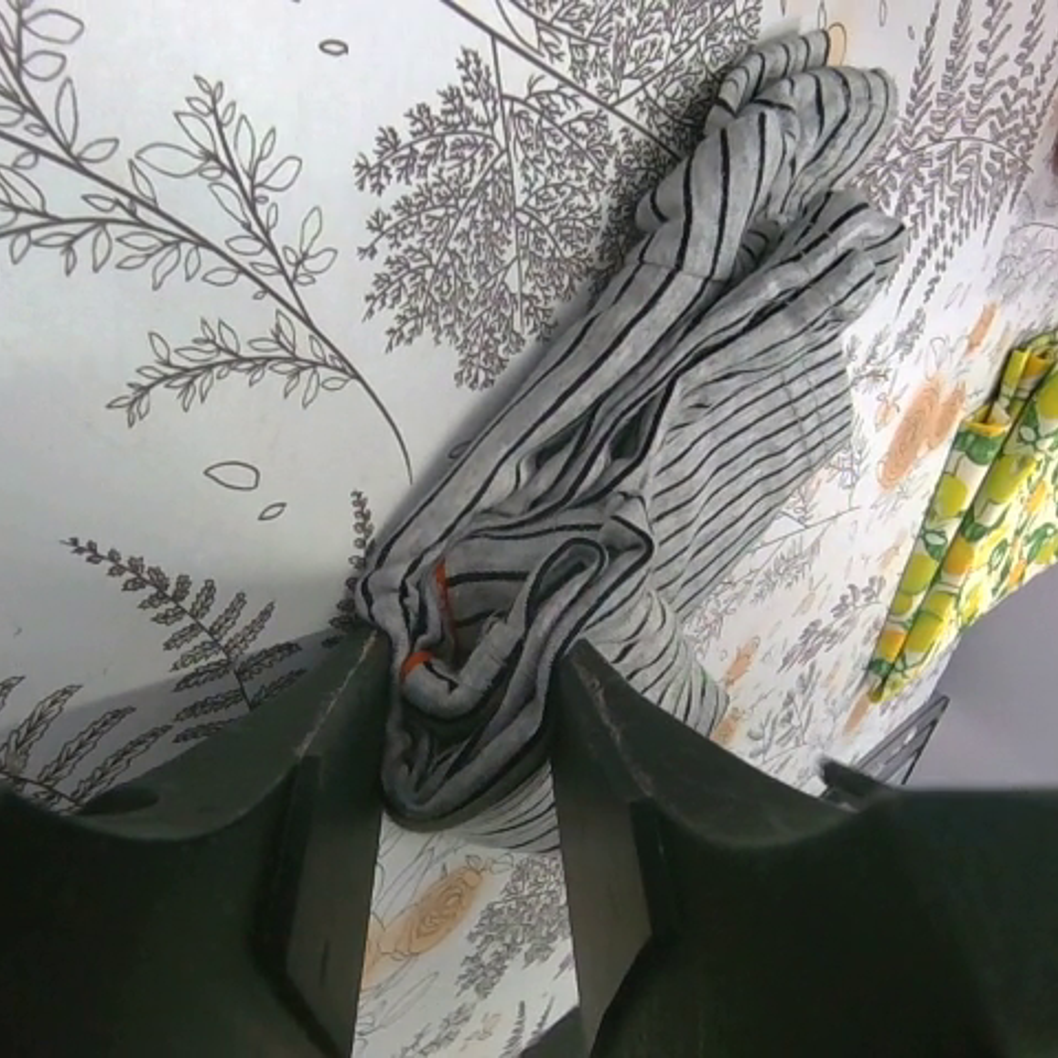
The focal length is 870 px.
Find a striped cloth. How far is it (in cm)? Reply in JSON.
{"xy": [673, 417], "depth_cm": 14.9}
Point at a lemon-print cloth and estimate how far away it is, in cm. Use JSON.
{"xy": [1026, 468], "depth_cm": 39.5}
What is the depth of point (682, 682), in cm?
17.6
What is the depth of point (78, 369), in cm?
9.4
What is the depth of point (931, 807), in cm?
3.4
